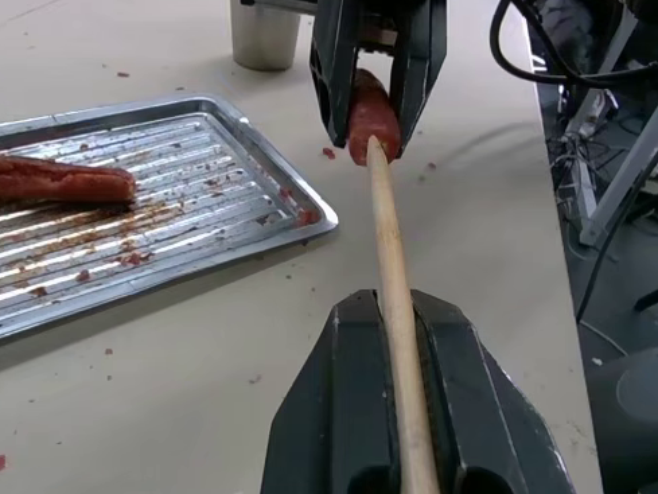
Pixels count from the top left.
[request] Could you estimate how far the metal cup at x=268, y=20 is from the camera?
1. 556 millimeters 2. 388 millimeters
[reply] 2. 388 millimeters
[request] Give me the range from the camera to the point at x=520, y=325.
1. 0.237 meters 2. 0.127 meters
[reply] 1. 0.237 meters
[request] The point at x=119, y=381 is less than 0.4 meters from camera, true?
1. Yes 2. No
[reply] 1. Yes
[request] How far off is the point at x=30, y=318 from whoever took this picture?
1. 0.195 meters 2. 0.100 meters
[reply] 1. 0.195 meters
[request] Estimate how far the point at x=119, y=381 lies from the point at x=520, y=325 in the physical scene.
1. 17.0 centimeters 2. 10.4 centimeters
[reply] 1. 17.0 centimeters
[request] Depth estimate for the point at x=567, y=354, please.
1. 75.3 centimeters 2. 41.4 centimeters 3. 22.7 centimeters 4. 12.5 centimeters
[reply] 3. 22.7 centimeters
